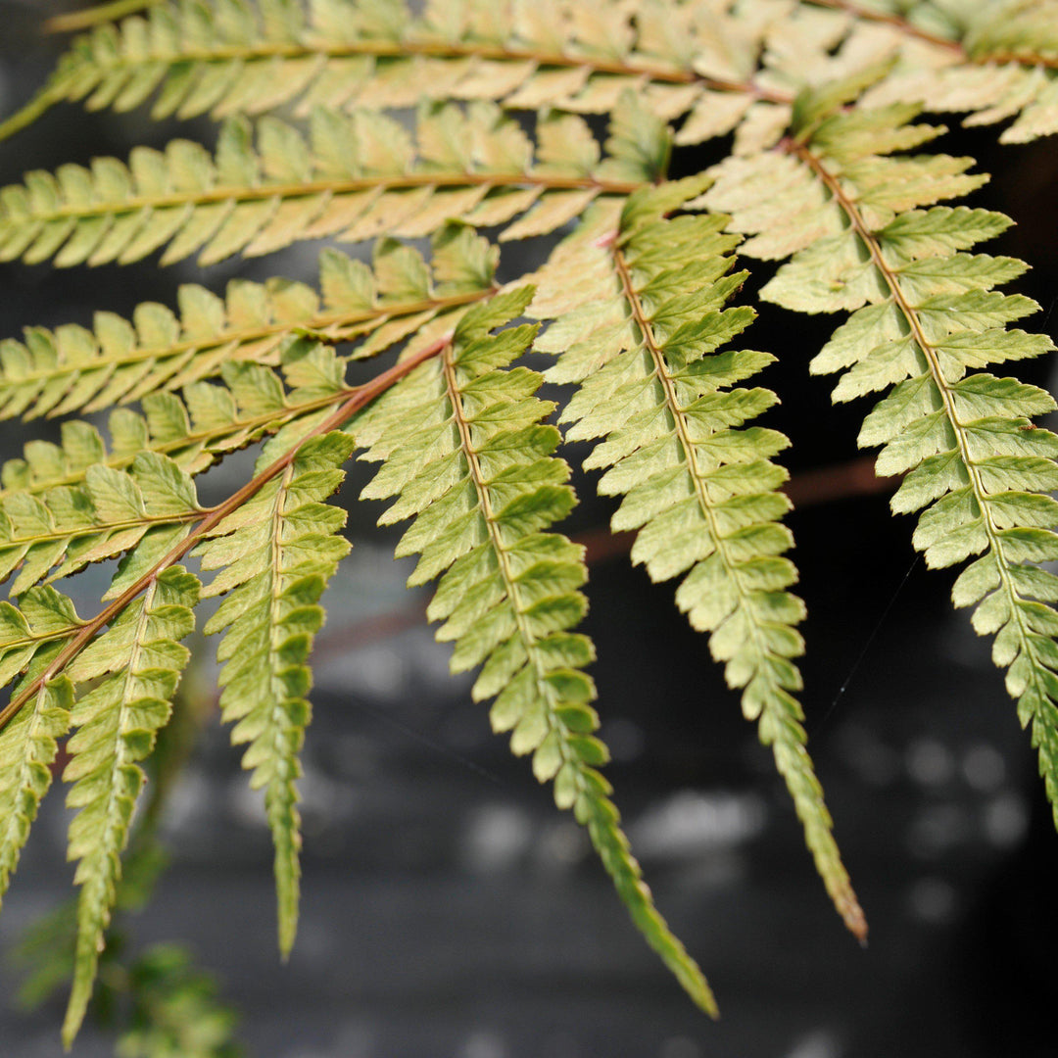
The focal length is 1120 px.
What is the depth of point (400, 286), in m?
0.165
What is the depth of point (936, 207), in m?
0.146
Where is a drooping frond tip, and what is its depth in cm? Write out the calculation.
Position in the image: (691, 453)
Opposite edges: (606, 210), (860, 935)
Size in pixels = sqrt((860 - 606)^2 + (935 - 210)^2) = 768 px
Actual size: about 9.5 cm
Distance from the camera = focal length * actual size / size in pixels = 1120 * 9.5 / 768 = 13.9 cm
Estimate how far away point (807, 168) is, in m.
0.159
